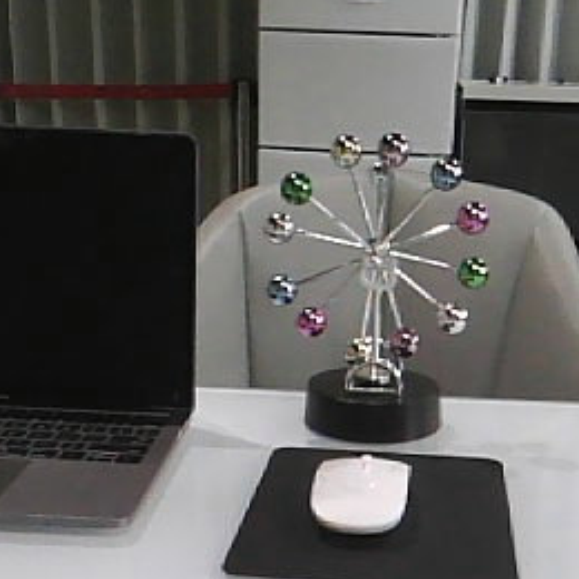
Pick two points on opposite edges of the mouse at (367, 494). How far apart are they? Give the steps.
Real span ~ 5.9 cm
Endpoints: (310, 494), (408, 494)
Span in the image = 408 - 310 = 98 px
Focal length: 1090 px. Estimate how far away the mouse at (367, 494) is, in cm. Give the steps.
Depth = focal length * real span / span in the image = 1090 * 5.9 / 98 = 65.6 cm
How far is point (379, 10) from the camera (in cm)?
310.4
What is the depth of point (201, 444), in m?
0.795
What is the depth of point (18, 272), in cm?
81.9
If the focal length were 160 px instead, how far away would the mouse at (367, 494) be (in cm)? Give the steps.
Depth = focal length * real span / span in the image = 160 * 5.9 / 98 = 9.6 cm
